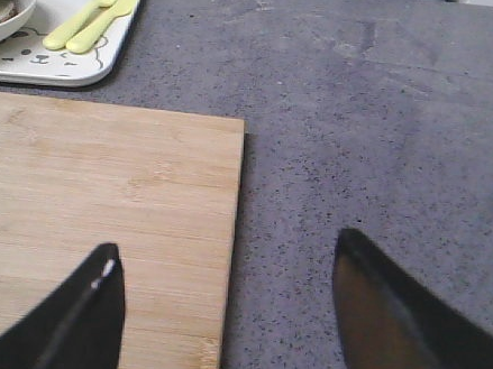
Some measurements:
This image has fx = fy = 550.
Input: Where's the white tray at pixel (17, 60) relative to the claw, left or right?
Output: left
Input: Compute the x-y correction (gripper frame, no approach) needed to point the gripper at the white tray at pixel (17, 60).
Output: left: 195 millimetres / down: 52 millimetres
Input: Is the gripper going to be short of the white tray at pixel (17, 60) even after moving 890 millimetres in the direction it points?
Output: no
